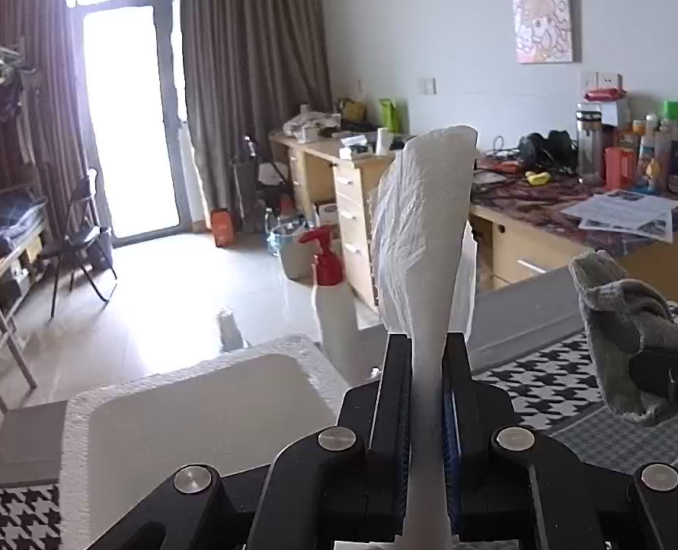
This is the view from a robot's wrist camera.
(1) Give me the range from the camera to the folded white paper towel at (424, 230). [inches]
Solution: 4.7 in
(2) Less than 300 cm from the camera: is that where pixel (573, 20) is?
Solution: Yes
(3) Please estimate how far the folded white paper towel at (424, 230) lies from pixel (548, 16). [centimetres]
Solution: 165.7 cm
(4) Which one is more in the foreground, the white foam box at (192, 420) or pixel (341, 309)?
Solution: The white foam box at (192, 420)
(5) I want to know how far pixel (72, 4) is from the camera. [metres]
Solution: 2.890 m
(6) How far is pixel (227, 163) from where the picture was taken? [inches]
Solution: 142.5 in
